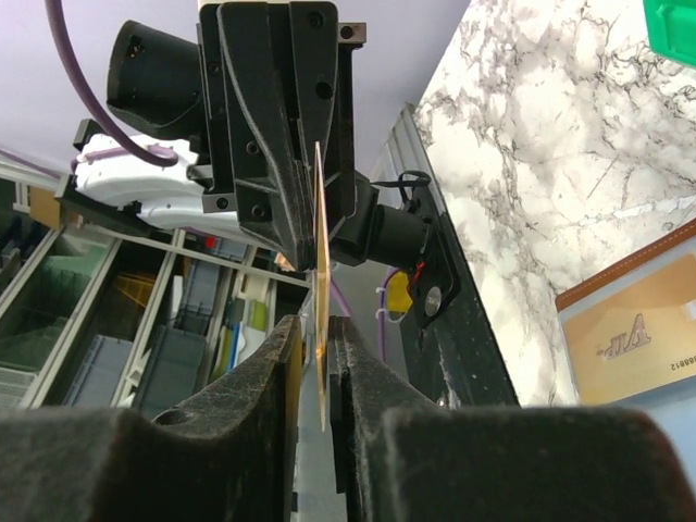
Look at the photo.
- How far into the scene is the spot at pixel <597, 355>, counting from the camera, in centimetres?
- 26.1 cm.
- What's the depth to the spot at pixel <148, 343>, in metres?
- 2.255 m.
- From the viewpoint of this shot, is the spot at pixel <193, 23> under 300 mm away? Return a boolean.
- False
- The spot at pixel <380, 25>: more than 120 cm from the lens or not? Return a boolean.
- False
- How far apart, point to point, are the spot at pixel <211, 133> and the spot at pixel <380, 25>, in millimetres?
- 499 mm.
